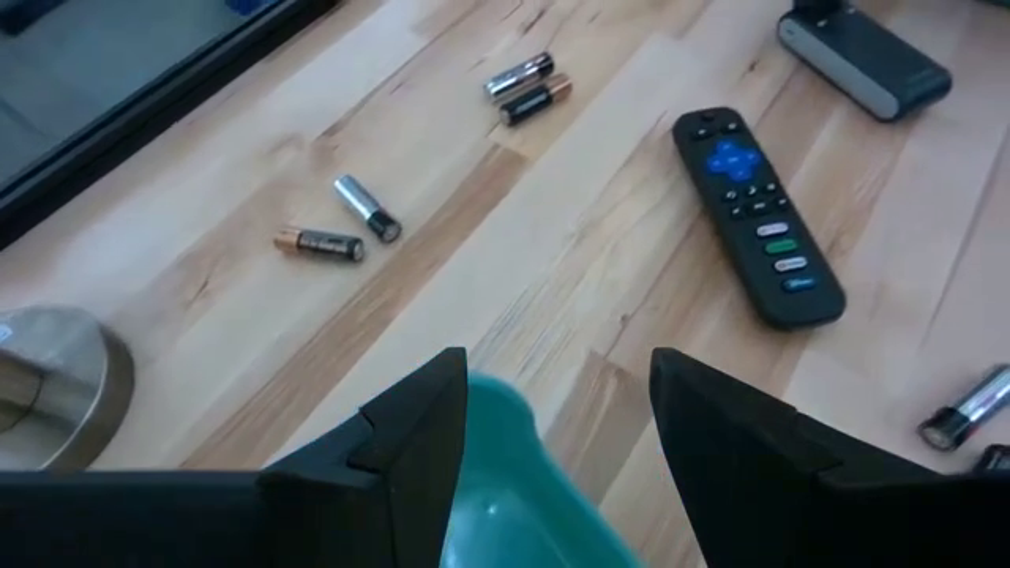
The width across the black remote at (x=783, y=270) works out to 0.040m.
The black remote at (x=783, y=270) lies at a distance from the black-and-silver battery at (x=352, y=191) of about 0.230m.
